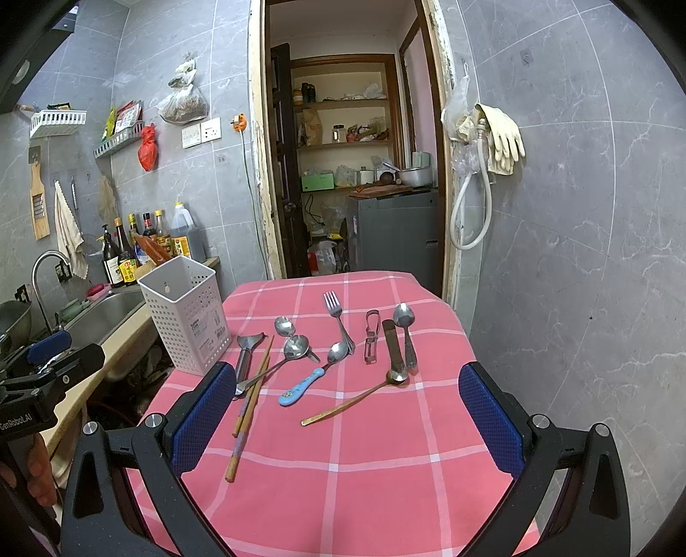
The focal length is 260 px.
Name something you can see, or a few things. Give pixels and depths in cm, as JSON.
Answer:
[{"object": "gold spoon", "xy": [360, 399], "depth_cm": 30.6}, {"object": "pink checked tablecloth", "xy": [343, 471], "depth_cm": 21.5}, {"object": "clip opener", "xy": [371, 336], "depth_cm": 41.1}, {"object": "blue-handled spoon", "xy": [305, 384], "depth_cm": 32.8}, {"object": "peeler", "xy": [245, 356], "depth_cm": 39.1}, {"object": "fork", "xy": [336, 312], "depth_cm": 50.9}]

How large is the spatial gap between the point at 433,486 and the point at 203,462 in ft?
0.775

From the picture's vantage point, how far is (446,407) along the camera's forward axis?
0.893 feet

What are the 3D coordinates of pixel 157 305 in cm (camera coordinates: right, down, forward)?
(-27.1, 2.4, 31.2)

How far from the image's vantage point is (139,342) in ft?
1.770

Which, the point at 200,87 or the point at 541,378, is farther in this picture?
the point at 200,87

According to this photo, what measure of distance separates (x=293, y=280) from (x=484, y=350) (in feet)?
2.802

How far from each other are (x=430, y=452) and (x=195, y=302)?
0.366 m

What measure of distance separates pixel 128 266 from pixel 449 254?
1271 mm

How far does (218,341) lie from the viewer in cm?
40.6

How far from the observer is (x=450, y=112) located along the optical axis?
735 millimetres

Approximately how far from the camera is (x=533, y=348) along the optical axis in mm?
650

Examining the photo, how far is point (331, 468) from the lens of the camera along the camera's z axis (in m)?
0.219

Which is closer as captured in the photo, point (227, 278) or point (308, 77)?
point (227, 278)

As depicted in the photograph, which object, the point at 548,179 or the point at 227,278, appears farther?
the point at 227,278

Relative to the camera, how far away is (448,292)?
1.082 meters

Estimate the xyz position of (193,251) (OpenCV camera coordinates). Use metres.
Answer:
(-0.561, -0.140, 0.861)

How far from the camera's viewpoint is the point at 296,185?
1709 millimetres
